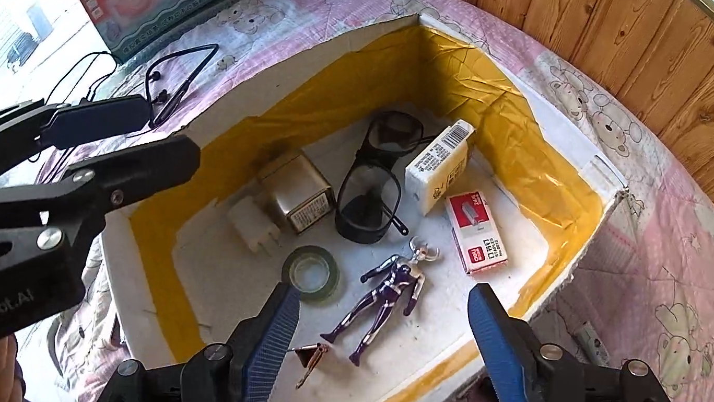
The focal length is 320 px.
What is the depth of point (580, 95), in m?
0.369
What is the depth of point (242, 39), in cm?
41.5
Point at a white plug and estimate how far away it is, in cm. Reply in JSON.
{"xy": [250, 224], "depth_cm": 26.4}
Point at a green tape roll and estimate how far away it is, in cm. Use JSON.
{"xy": [311, 274], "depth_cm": 26.2}
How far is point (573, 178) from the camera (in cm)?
21.1
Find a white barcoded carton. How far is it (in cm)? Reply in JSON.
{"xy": [438, 167], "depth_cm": 25.1}
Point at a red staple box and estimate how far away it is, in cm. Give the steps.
Position in the image: (477, 232)
Edge pixels: (463, 193), (488, 269)
Span in the image = √((488 - 463)² + (269 - 193)²) = 80 px
Real span ≈ 7.0 cm
Depth = focal length · real span / span in the image = 320 · 7.0 / 80 = 28.0 cm
